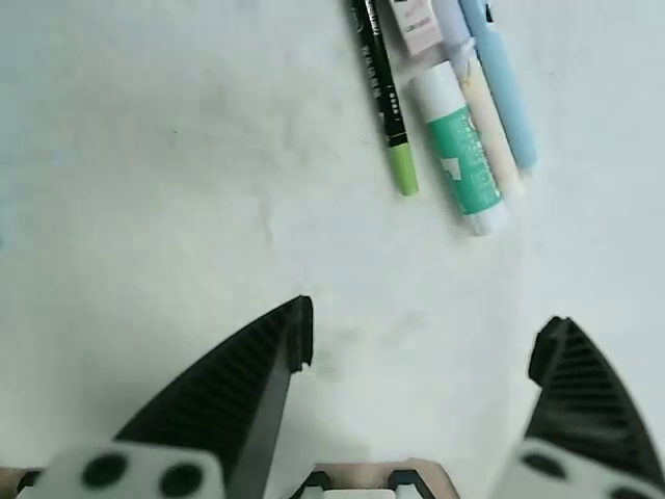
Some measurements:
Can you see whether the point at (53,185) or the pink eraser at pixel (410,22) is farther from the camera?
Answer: Probably the point at (53,185).
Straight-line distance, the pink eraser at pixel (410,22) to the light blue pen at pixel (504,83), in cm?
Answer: The distance is about 5.1 centimeters.
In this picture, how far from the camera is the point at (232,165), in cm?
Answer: Looks like 23.7 centimeters.
